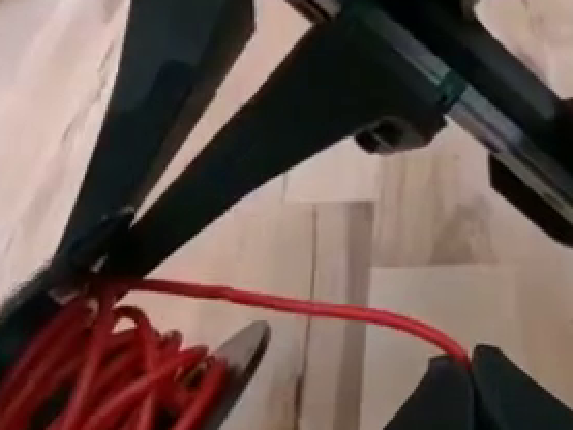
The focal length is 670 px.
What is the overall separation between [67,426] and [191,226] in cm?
4.1

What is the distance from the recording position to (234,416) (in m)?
0.190

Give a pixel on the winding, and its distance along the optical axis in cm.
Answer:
[92, 410], 11.8 cm

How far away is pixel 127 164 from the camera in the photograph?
0.133 meters

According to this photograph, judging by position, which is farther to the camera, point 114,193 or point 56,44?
point 56,44

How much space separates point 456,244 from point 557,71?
107mm

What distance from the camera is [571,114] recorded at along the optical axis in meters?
0.131

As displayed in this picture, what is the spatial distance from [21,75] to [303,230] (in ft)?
0.594

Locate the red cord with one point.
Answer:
(445, 346)

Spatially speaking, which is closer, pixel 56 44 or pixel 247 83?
pixel 247 83

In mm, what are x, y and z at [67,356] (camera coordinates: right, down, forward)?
(-38, 25, 123)

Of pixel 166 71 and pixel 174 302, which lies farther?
pixel 174 302

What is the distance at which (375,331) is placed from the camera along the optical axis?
0.658ft

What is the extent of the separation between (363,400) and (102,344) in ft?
0.284

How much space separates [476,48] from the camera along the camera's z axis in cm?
12.9

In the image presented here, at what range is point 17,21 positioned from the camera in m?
0.385

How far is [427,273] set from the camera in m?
0.212

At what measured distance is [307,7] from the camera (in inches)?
5.88

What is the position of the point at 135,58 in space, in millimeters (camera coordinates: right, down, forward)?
(-26, -28, 131)
